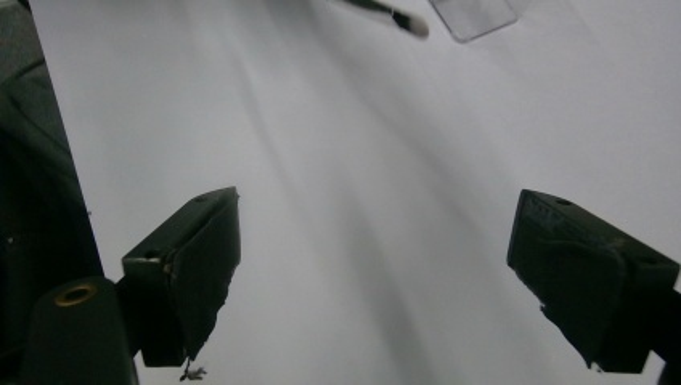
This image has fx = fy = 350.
Looking through the camera, point <77, 276> is about 23 cm away.
The estimated depth of point <228, 26> from the camera is 27 cm.
The camera sees point <489, 125> at a depth of 26 cm.
The depth of point <408, 291> is 22 cm.
In this image, the depth of point <448, 42> is roughly 27 cm.
Depth-wise, of point <447, 56> and point <630, 312>, the nearer is point <630, 312>.
